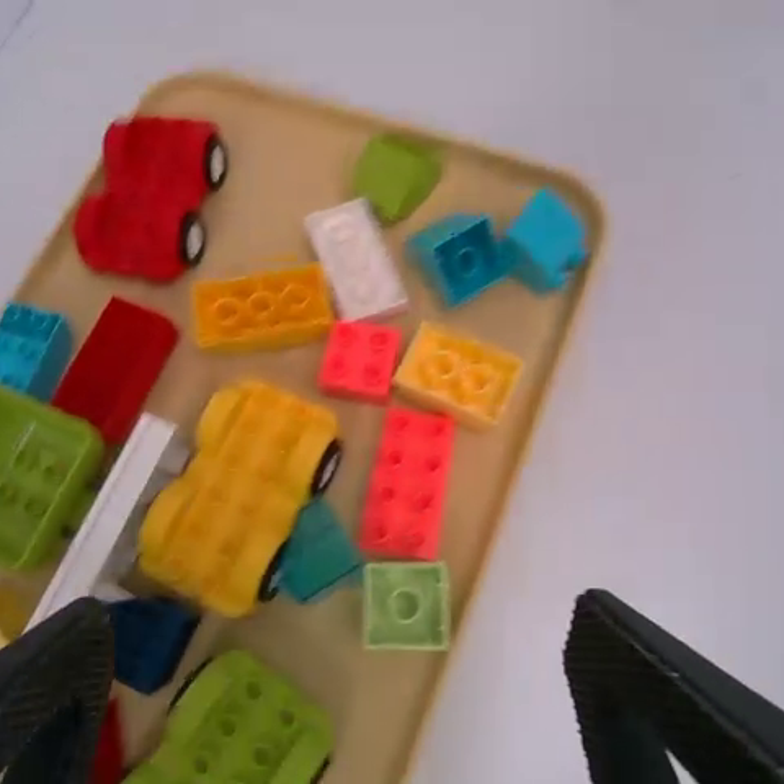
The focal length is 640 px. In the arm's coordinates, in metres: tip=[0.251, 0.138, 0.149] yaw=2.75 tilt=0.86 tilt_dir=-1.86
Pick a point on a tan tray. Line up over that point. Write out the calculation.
Tan tray: pixel (273, 178)
Spot straight below the gripper: (390, 650)
Gap right in the image: about -0.057 m
Gap up in the image: about 0.242 m
Image right, in the arm's axes = (cos(yaw), sin(yaw)) = (cos(2.75), sin(2.75)) = (-0.924, 0.382)
Image up, in the arm's axes = (-sin(yaw), cos(yaw)) = (-0.382, -0.924)
Move = gap right * image right + gap up * image up = -0.057 * (-0.924, 0.382) + 0.242 * (-0.382, -0.924) = (-0.040, -0.245) m
Target = tip + move = (0.251, 0.138) + (-0.040, -0.245) = (0.211, -0.107) m
Length of the move = sqrt((-0.040)^2 + (-0.245)^2) = 0.248 m
Lined up before the move (within 0.02 m)? 0.248 >= 0.02, so no
